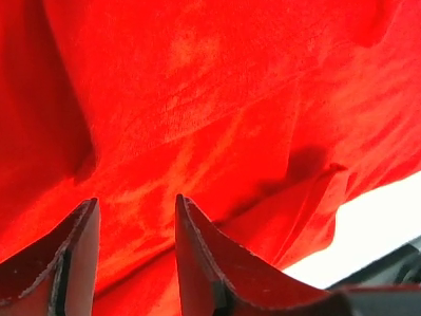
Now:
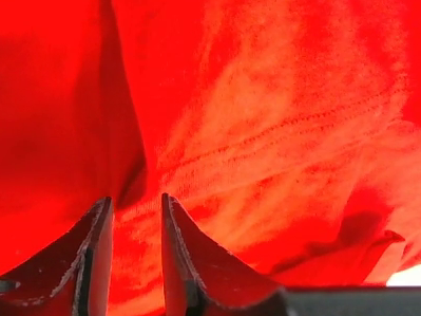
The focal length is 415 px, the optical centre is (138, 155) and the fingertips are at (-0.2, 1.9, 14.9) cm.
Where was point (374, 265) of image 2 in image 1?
[321, 197]
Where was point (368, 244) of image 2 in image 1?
[315, 178]
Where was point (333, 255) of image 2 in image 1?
[285, 192]
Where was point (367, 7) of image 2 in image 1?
out of view
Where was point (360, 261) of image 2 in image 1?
[309, 195]
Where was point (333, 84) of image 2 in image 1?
[263, 21]
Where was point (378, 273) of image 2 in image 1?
[326, 204]
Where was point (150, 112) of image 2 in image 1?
[86, 67]
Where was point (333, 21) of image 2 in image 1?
out of view
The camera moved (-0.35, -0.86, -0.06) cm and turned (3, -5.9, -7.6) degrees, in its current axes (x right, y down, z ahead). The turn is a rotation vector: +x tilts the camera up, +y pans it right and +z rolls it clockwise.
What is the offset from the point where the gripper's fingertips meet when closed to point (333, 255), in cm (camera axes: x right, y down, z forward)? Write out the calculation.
Same point in image 1: (285, 192)
Lens distortion: small
Without the rotation = (285, 192) rotated by (-3, 5.9, 7.6) degrees = (328, 239)
Parallax in y = 239 - 255 = -16 px
Pixels from centre = 239 - 155 = 84 px
Depth = (focal length * move down - pixels from centre * move ahead) / parallax = (415 * (-0.86) - 84 * (-0.06)) / (-16) = (-356.9 - (-5.04)) / (-16) = -351.86 / (-16) = 22.0 cm
Right of the camera ≈ 10.5 cm
Down from the camera ≈ 5.3 cm
Offset = (right, down, depth) - fingertips = (10.5, 5.3, 22.0) - (-0.2, 1.9, 14.9) = (10.7, 3.4, 7.1) cm
Is that point where the fingertips would close? no
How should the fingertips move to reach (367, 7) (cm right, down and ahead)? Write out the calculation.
Same point in image 1: out of view, so can't triangulate
Estimated depth ≈ 14.6 cm
Right of the camera ≈ 8.2 cm
Down from the camera ≈ -5.3 cm
Offset = (right, down, depth) - fingertips = (8.2, -5.3, 14.6) - (-0.2, 1.9, 14.9) = (8.4, -7.2, -0.3) cm
Is that point where the fingertips would close? no
